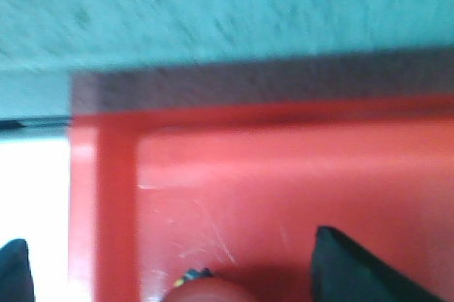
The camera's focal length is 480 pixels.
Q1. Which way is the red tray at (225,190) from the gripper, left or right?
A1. right

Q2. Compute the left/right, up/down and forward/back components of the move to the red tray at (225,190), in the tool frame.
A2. right: 23 mm, down: 26 mm, forward: 96 mm

